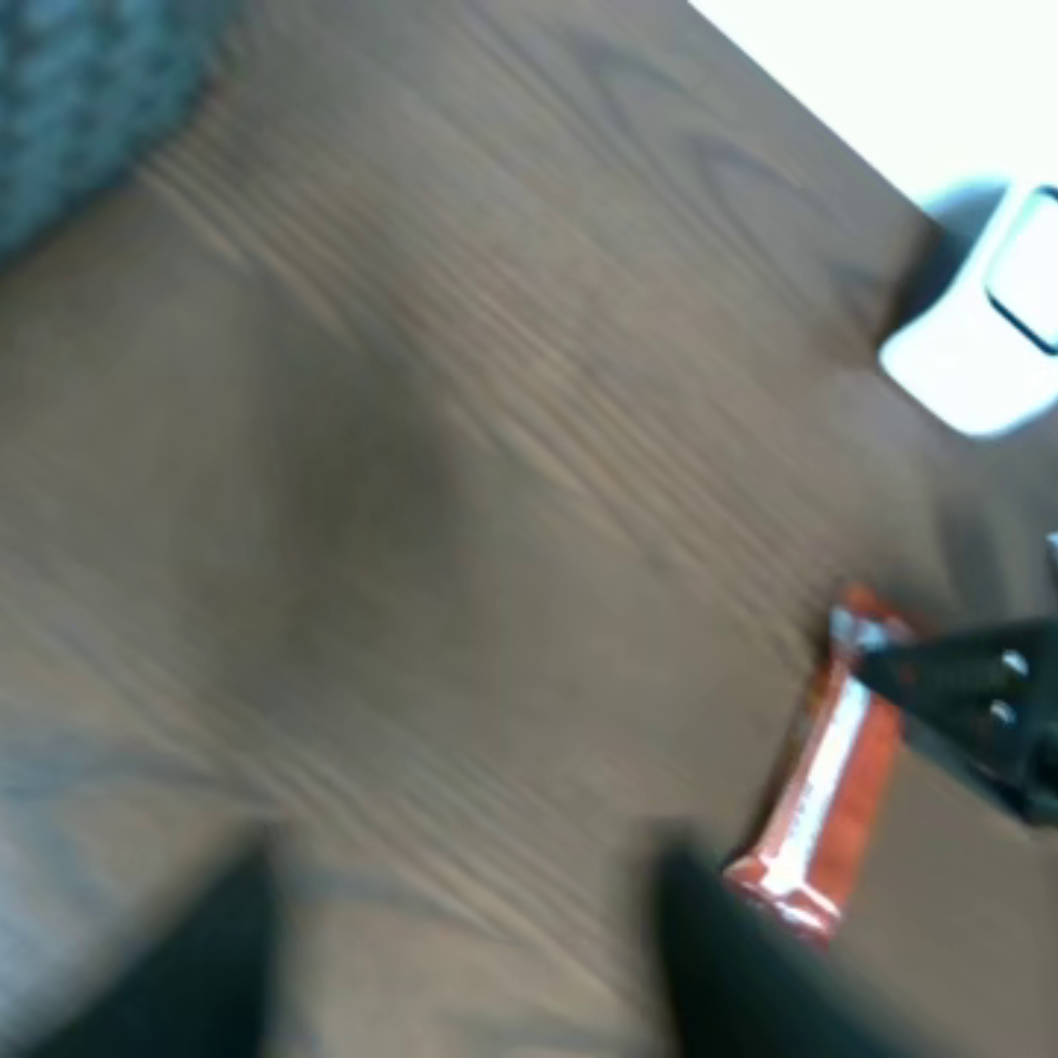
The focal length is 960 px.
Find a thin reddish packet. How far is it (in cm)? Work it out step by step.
Location: (794, 868)
Opposite edges: (789, 745), (887, 786)
Size in pixels = √((887 - 789)² + (786 - 745)²) = 106 px
True size ≈ 4.8 cm
Depth = focal length × true size / size in pixels = 960 × 4.8 / 106 = 43.5 cm
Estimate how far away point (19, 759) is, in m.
0.33
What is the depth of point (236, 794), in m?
0.35
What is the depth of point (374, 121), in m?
0.46
